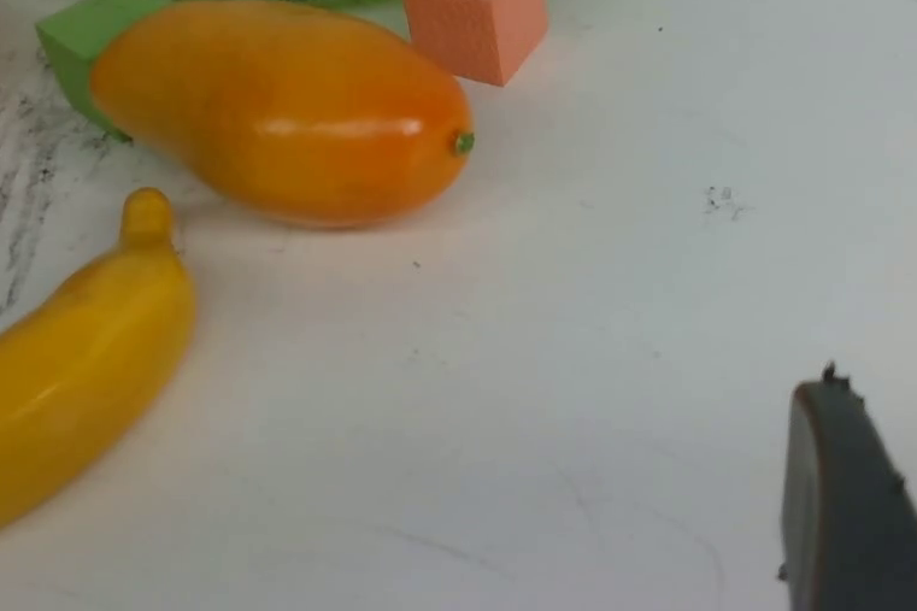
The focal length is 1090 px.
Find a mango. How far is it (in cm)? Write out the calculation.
Pixel: (281, 113)
Endpoints: (243, 205), (321, 9)
Size in pixels = sqrt((321 - 243)^2 + (205 - 9)^2) = 211 px
Actual size: about 6.1 cm
Distance from the camera = focal length * actual size / size in pixels = 1090 * 6.1 / 211 = 31.5 cm
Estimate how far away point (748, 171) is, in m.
0.329
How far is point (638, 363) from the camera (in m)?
0.280
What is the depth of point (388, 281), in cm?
31.0
